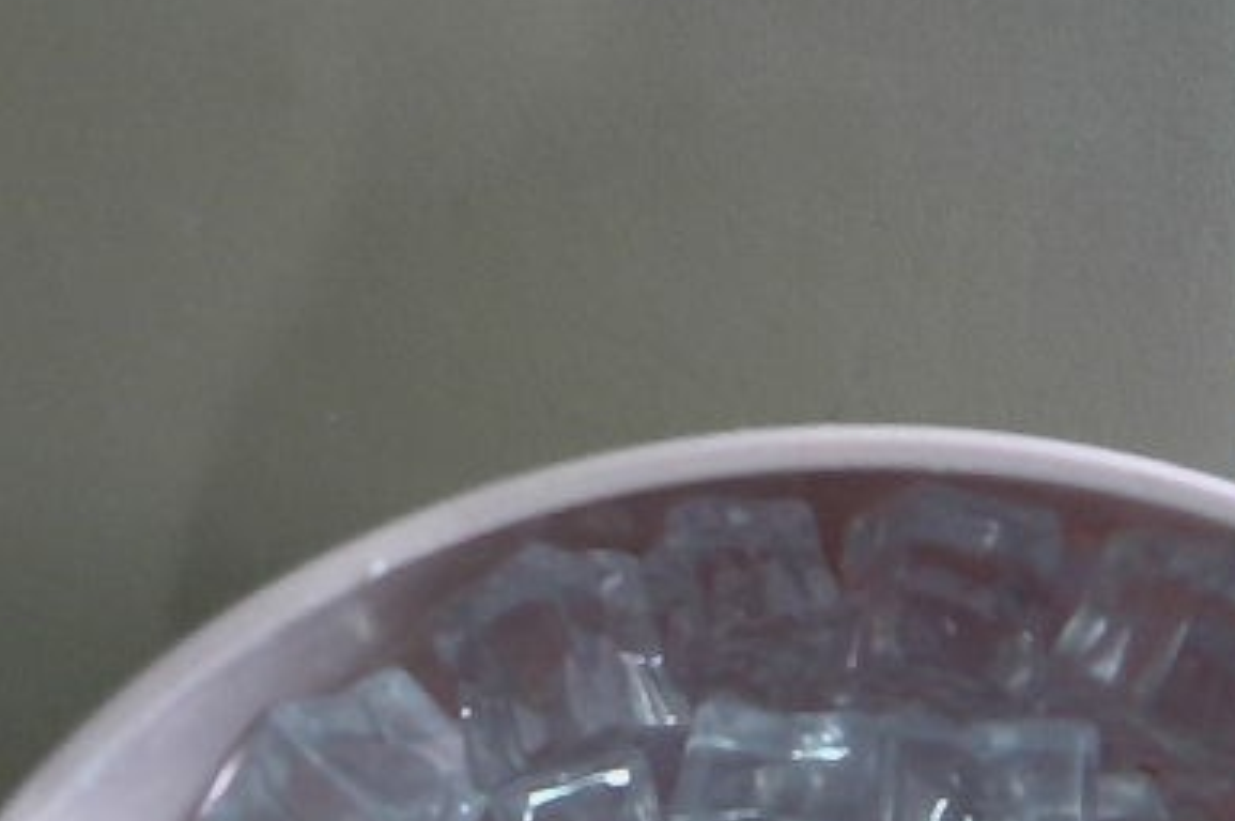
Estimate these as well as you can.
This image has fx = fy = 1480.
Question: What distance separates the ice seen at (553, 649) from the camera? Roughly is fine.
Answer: Roughly 18 centimetres from the viewpoint.

